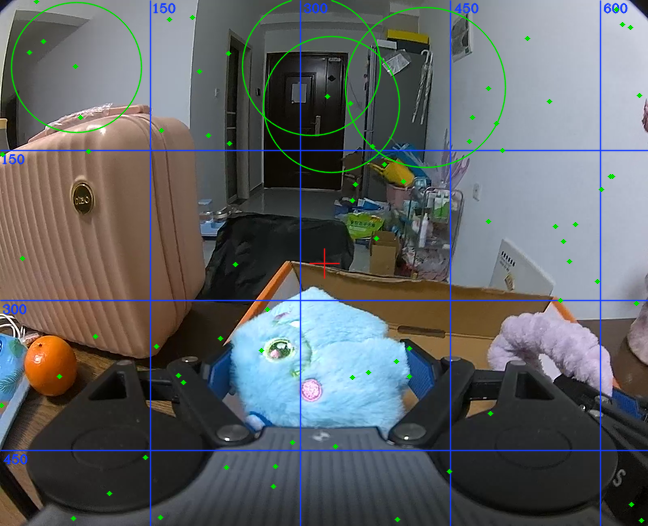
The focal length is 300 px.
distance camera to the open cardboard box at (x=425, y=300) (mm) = 325
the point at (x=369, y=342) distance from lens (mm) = 129
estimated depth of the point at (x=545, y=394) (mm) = 72
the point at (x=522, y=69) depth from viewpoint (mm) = 867
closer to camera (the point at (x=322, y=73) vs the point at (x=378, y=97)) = point at (x=378, y=97)
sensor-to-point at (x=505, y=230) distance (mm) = 1178
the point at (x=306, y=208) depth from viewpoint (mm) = 3675
